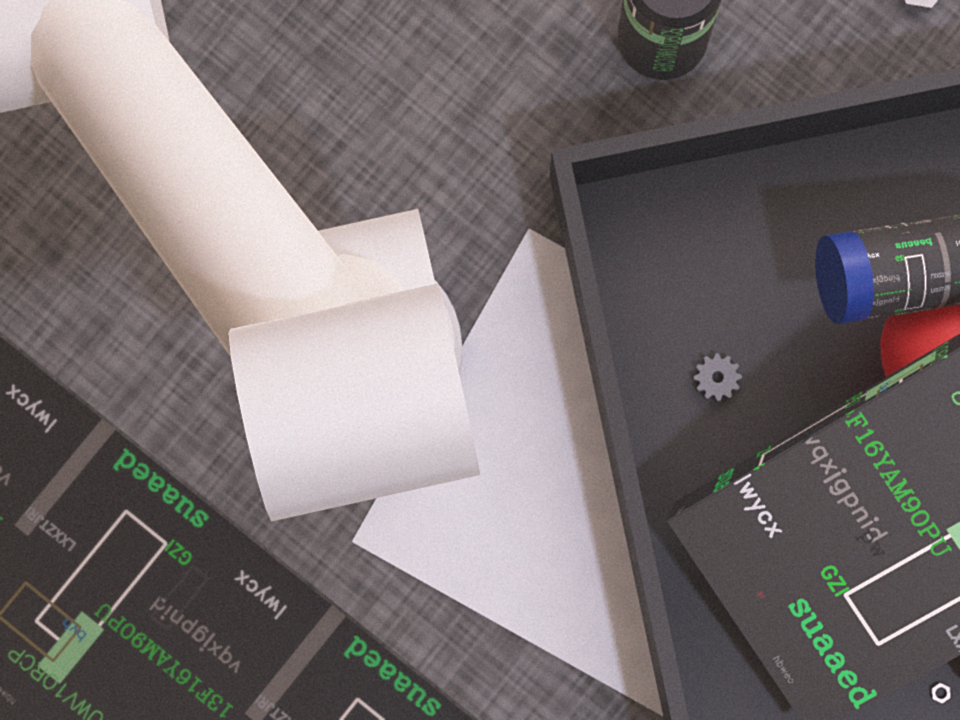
What's the front-to-back distance from the gear @ (717,368) to the spot at (26,496), relative to the camera?
(A) 0.19 m
(B) 0.80 m
(C) 0.39 m
Answer:
B
Could you estimate how far the spot at (565,185) is from the camera?
(A) 1.53 m
(B) 0.43 m
(C) 0.65 m
(D) 1.00 m
Answer:
A
What's the distance from my viewpoint to the spot at (419,378)?
(A) 2.13 m
(B) 1.16 m
Answer:
B
Estimate depth: the spot at (736,634).
(A) 2.33 m
(B) 1.57 m
Answer:
B
How far does the camera sit from the spot at (497,625)?
(A) 2.87 m
(B) 1.57 m
Answer:
B
The spot at (824,635) — depth?
(A) 2.40 m
(B) 1.50 m
(C) 3.83 m
Answer:
B
Give me the range from the camera to the spot at (889,320).
(A) 0.92 m
(B) 1.54 m
(C) 0.55 m
Answer:
B
